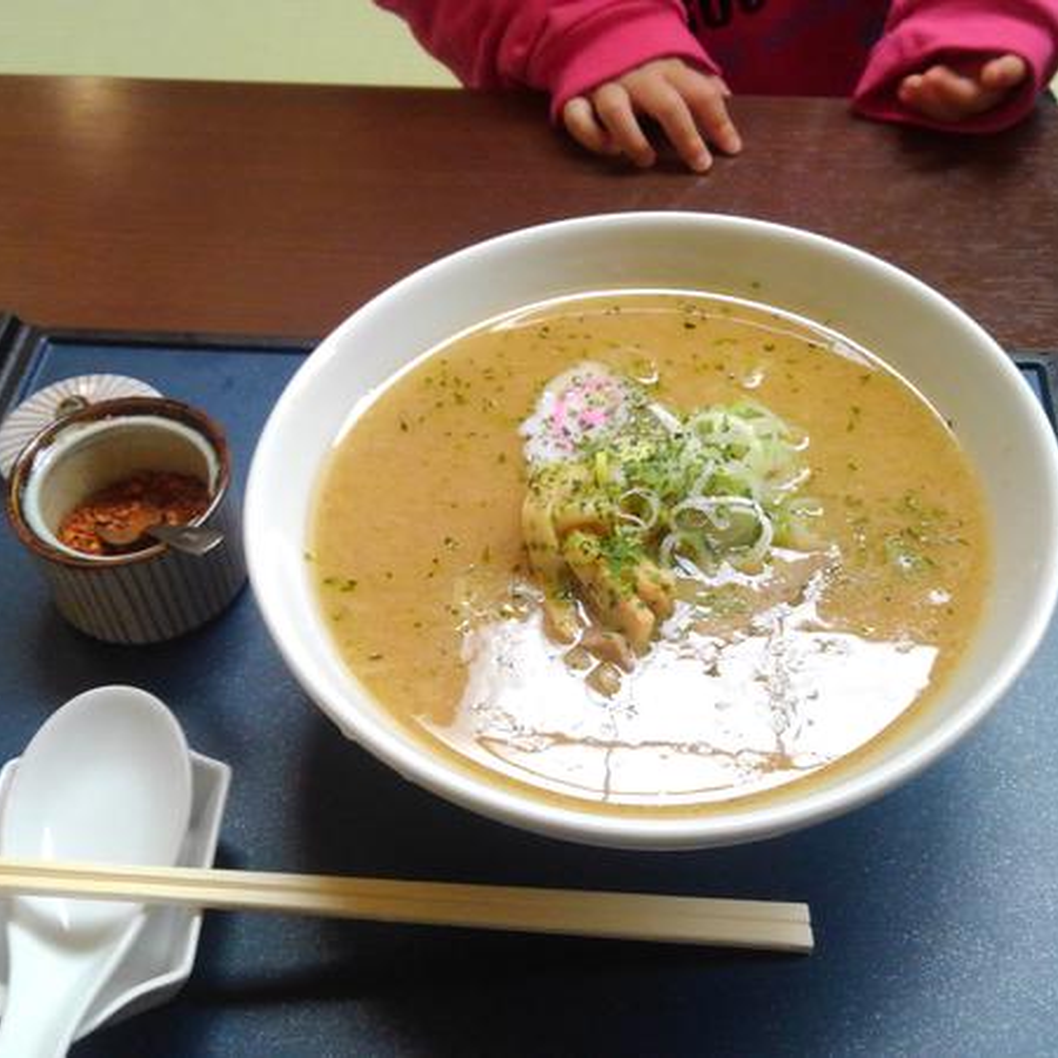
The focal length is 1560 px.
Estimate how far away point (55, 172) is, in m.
0.610
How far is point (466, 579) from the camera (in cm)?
41.1
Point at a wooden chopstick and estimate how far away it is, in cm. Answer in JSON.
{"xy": [414, 899], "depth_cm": 37.0}
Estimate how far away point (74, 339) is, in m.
0.537
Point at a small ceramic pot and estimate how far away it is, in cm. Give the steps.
Pixel: (153, 567)
Opposite edges: (90, 405), (170, 638)
Span in pixels = sqrt((170 - 90)^2 + (638 - 405)^2) = 246 px
Actual span ≈ 7.0 cm
Distance from the camera = focal length * actual span / span in pixels = 1560 * 7.0 / 246 = 44.4 cm
